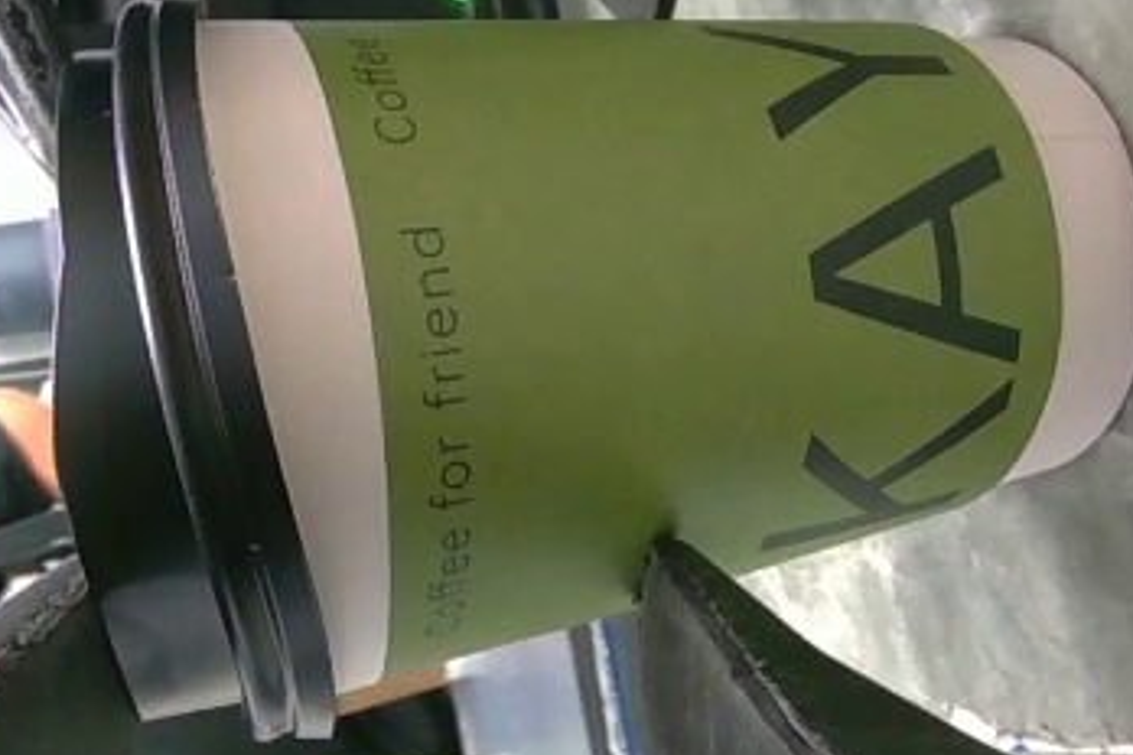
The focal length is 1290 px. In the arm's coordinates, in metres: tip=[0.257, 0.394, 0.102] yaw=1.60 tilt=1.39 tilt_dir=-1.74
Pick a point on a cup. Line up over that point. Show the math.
Cup: at (685, 281)
Where the gripper would land: (922, 490)
Offset right in the image ≈ 0.001 m
Offset up in the image ≈ 0.036 m
Image right, in the arm's axes = (cos(yaw), sin(yaw)) = (cos(1.60), sin(1.60)) = (-0.029, 1.000)
Image up, in the arm's axes = (-sin(yaw), cos(yaw)) = (-1.000, -0.029)
Move = offset right × image right + offset up × image up = 0.001 × (-0.029, 1.000) + 0.036 × (-1.000, -0.029) = (-0.036, 0.000) m
Goal = tip + move = (0.257, 0.394) + (-0.036, 0.000) = (0.221, 0.394) m
Length of the move = √((-0.036)² + 0.000²) = 0.036 m
Lined up before moving (within 0.02 m)? 0.036 ≥ 0.02, so no
